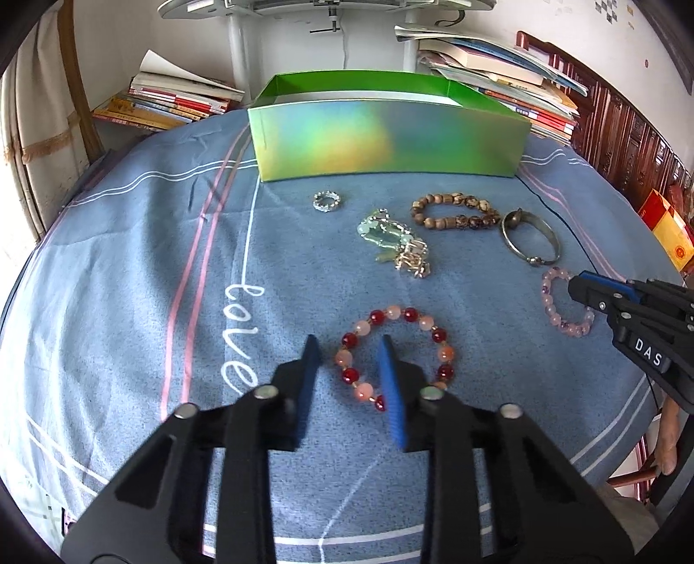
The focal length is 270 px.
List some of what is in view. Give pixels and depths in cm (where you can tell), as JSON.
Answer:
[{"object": "red box", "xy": [668, 226]}, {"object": "small sparkly ring", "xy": [328, 201]}, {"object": "green holographic box", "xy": [391, 139], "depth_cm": 20.9}, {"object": "pink bracelet", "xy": [549, 300]}]

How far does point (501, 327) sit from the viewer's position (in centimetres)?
13.7

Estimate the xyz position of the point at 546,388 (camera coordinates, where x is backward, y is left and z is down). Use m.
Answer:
(-0.109, -0.113, 0.064)

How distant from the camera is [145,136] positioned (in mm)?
366

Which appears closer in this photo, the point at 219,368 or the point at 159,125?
the point at 219,368

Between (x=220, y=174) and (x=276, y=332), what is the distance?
7.72 inches

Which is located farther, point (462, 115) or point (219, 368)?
point (462, 115)

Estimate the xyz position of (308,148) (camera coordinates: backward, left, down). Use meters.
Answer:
(-0.207, 0.033, -0.108)

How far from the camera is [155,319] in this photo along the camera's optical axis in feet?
0.45

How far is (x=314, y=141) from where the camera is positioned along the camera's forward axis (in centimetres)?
20.2

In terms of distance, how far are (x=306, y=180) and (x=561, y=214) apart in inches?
10.41

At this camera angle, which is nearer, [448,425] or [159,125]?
[448,425]

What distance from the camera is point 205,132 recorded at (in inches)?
13.21

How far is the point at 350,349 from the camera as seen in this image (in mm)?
132

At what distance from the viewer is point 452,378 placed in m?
0.12

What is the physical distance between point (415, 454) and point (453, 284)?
0.10m

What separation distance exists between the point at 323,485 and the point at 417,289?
0.12m

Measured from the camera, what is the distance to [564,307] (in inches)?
5.59
